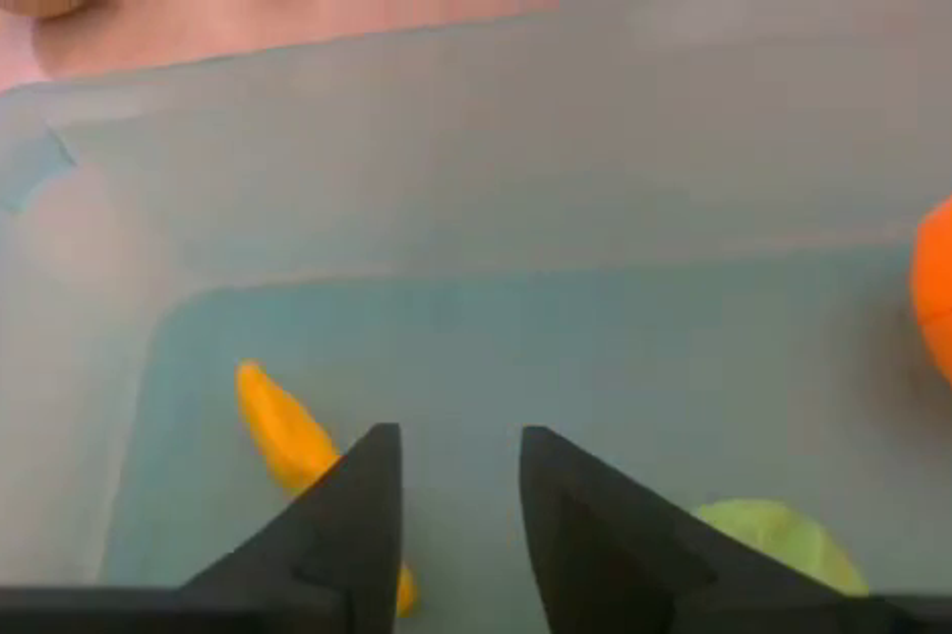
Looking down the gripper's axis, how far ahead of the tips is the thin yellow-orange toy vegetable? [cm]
Around 3.6 cm.
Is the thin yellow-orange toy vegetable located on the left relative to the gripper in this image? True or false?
True.
